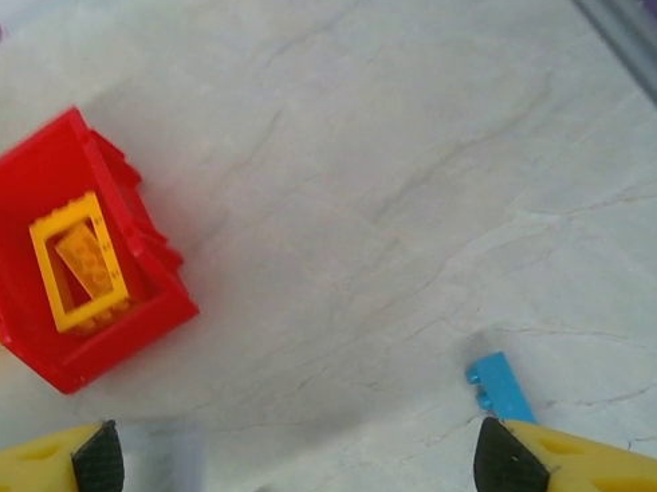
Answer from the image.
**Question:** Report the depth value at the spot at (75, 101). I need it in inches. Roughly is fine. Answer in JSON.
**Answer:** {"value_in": 19}

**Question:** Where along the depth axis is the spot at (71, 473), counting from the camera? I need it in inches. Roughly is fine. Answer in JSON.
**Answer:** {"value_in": 3}

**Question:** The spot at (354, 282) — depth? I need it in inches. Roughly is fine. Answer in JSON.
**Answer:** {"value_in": 15}

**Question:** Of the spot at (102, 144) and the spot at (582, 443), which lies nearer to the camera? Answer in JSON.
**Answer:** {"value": "spot at (582, 443)"}

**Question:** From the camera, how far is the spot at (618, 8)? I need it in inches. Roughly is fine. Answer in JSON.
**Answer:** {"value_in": 17}

